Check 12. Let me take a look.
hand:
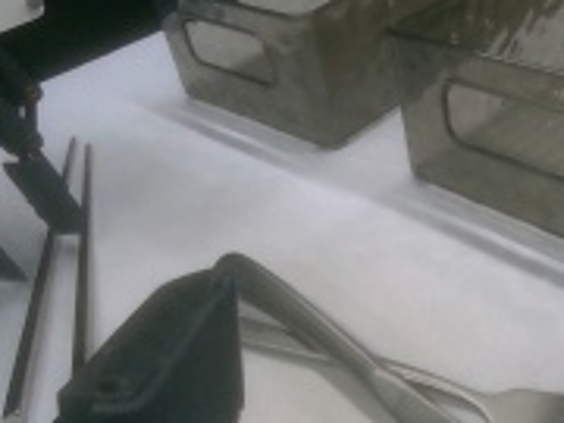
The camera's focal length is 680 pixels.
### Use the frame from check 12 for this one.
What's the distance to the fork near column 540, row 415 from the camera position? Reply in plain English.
208 mm.

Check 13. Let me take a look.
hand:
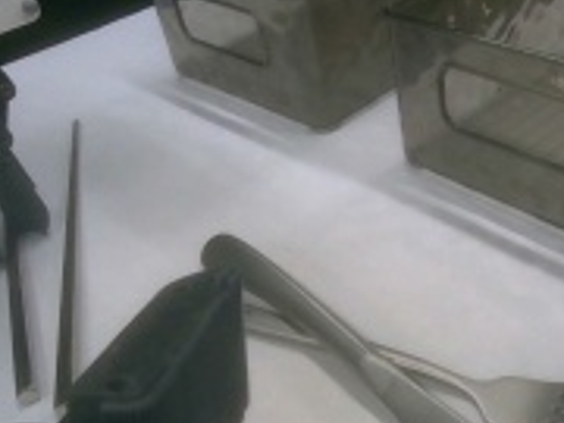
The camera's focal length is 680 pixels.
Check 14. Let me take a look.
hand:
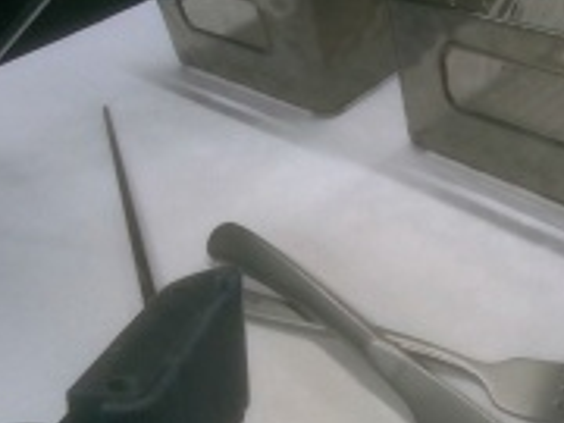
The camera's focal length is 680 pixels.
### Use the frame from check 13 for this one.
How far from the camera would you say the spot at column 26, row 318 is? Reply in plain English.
It's 305 mm away.

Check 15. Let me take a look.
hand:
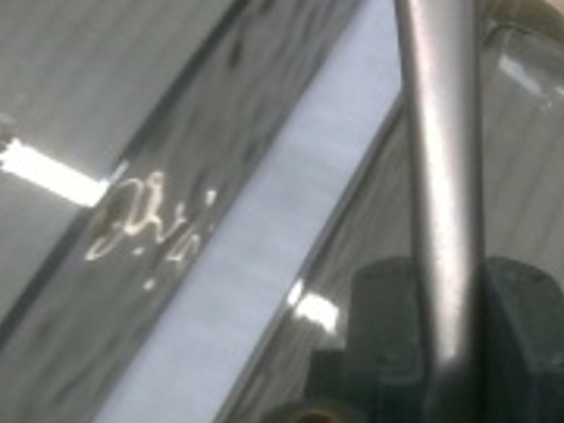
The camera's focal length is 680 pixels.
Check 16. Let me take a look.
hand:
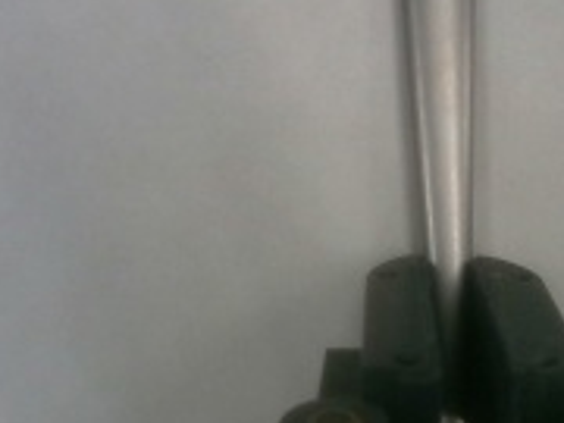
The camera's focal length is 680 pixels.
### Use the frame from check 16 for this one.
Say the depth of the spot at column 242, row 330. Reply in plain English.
112 mm from the camera.

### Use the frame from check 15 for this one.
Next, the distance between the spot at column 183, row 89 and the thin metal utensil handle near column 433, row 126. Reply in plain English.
Straight line: 82 mm.

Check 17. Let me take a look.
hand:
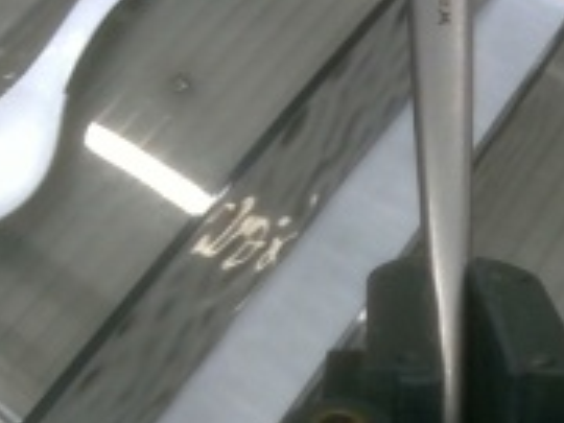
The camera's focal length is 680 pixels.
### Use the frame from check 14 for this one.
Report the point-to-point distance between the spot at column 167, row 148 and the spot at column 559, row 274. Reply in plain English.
It comes to 229 mm.

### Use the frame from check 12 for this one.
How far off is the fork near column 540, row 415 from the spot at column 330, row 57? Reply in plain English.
Roughly 214 mm in a straight line.

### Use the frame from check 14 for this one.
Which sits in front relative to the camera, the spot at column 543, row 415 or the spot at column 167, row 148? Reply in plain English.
I'd say the spot at column 543, row 415.

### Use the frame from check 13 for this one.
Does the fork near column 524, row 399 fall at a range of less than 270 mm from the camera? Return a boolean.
True

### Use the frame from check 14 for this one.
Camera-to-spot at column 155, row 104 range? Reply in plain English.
The depth is 436 mm.

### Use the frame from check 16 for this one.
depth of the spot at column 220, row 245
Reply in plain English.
Roughly 113 mm.

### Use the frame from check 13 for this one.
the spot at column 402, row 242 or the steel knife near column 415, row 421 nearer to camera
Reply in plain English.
Pretty sure it's the steel knife near column 415, row 421.

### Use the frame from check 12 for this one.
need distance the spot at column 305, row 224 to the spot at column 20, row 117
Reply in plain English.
That's roughly 136 mm.

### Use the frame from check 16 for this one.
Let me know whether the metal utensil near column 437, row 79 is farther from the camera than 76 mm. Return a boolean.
True

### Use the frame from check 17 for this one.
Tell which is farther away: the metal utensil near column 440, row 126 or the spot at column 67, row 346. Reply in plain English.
That's the spot at column 67, row 346.

